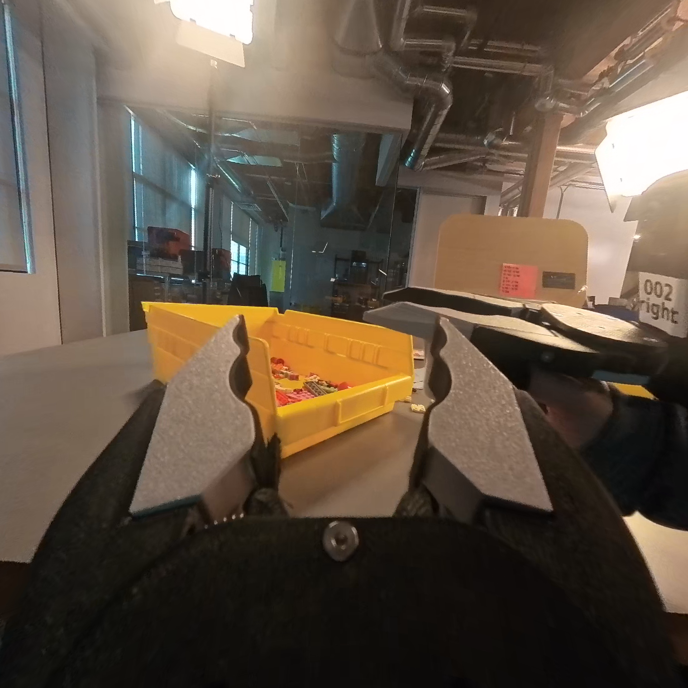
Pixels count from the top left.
Quick one: depth of the surface at (12, 325)?
8.0ft
Tell me how far it is between the grey table at (67, 402) and the yellow bin at (366, 411).
1.0ft
Along the viewing direction, how far away is the yellow bin at (366, 411)?
0.9ft
What is the Euclidean distance between the surface at (12, 325) and the surface at (407, 75)?
13.0ft
Okay, the grey table at (67, 402) versus the surface at (677, 214): which one's closer to the camera?
the surface at (677, 214)
What's the range from the camera to the surface at (273, 162)?
14.4ft
Which is nearest the camera out of the surface at (538, 135) and the surface at (588, 274)?
the surface at (538, 135)
What is the distance between the camera and the surface at (592, 174)?
13.1ft
